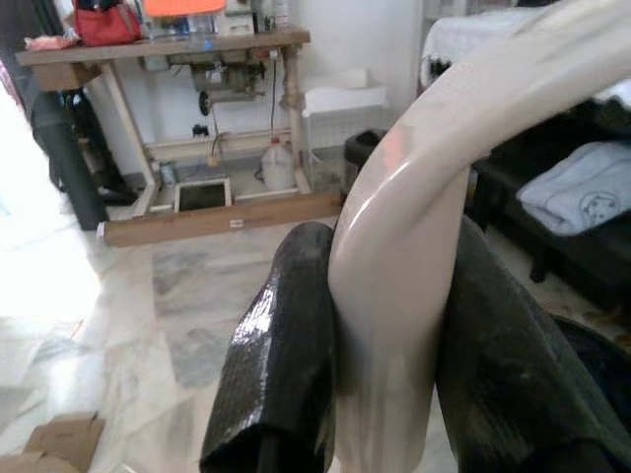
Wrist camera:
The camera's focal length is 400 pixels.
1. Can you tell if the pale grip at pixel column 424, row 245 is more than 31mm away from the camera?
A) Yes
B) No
A
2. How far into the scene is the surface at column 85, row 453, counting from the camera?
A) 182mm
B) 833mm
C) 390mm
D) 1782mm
B
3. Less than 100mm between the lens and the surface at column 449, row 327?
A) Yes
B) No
A
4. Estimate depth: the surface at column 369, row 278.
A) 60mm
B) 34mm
A
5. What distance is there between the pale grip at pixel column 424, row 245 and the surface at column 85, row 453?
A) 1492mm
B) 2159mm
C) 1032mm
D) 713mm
C
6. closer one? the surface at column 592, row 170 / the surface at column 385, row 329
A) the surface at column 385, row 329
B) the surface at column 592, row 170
A
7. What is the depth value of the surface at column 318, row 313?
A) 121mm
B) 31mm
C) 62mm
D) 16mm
C
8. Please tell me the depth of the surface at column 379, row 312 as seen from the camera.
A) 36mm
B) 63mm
B
